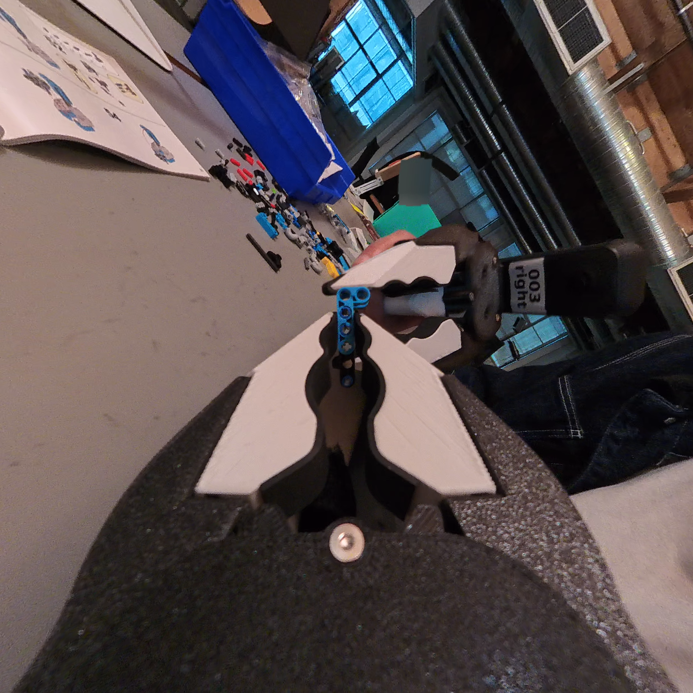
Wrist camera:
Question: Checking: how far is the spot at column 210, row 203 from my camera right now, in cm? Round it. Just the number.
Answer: 29

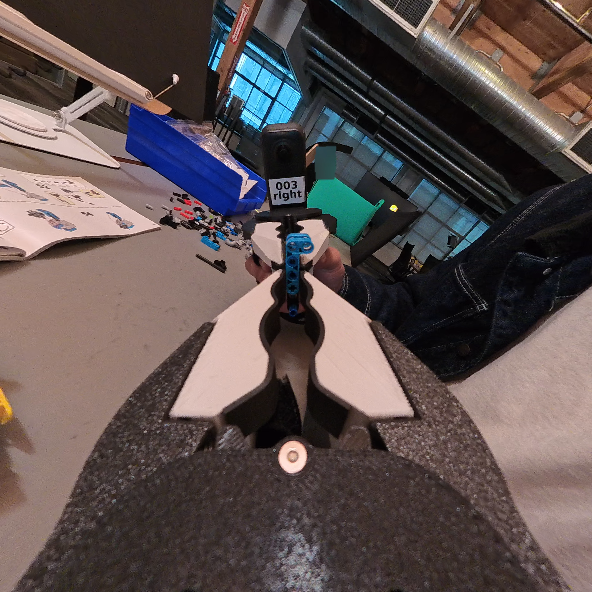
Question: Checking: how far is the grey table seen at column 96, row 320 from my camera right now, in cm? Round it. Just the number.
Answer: 20

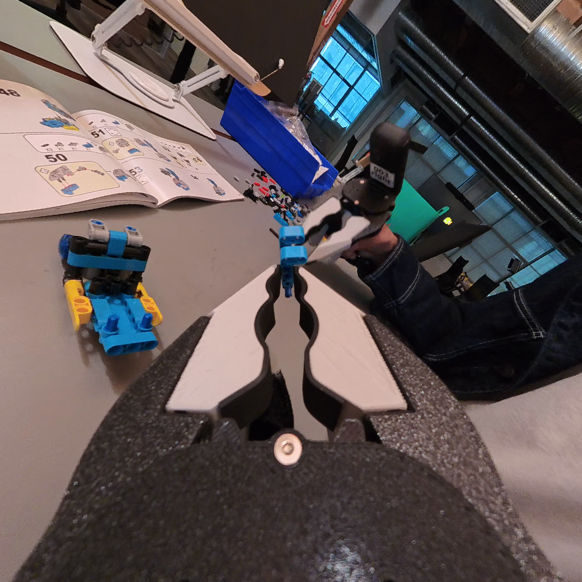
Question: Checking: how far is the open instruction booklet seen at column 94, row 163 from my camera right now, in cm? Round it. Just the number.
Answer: 20

